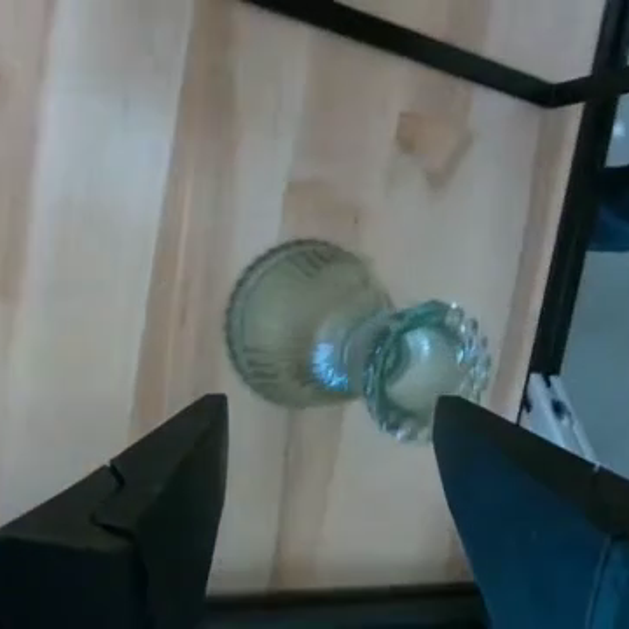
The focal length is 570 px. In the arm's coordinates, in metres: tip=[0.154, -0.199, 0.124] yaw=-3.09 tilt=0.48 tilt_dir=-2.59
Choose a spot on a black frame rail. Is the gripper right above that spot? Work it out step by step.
Black frame rail: at (577, 228)
Spot straight below the gripper: (180, 335)
Offset right in the image ≈ 0.191 m
Offset up in the image ≈ 0.041 m
Image right, in the arm's axes = (cos(yaw), sin(yaw)) = (cos(-3.09), sin(-3.09)) = (-0.999, -0.052)
Image up, in the arm's axes = (-sin(yaw), cos(yaw)) = (0.052, -0.999)
Move = offset right · image right + offset up · image up = 0.191 · (-0.999, -0.052) + 0.041 · (0.052, -0.999) = (-0.189, -0.051) m
New position = tip + move = (0.154, -0.199) + (-0.189, -0.051) = (-0.035, -0.250) m
Distance to move = √((-0.189)² + (-0.051)²) = 0.196 m
Lined up (within 0.02 m)? 0.196 ≥ 0.02, so no
